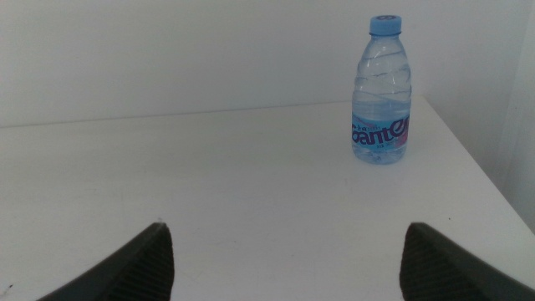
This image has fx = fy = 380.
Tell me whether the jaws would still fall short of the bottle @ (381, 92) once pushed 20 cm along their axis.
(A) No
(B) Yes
(B) Yes
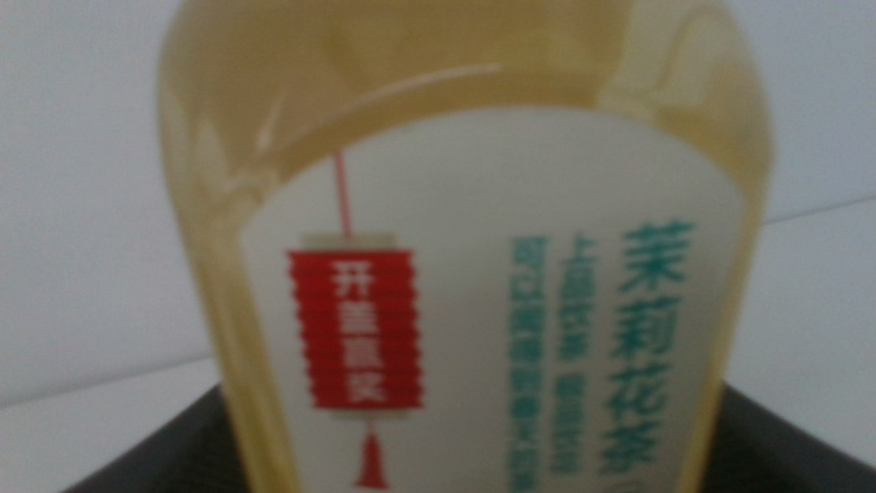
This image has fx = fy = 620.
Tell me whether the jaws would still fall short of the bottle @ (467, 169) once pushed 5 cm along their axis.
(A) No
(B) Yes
(B) Yes
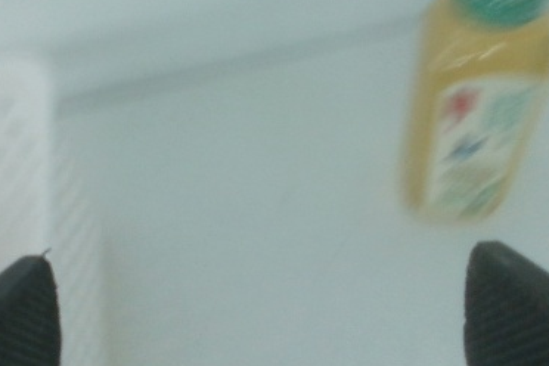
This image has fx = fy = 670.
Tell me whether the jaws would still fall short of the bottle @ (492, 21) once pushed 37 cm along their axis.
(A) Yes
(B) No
(B) No
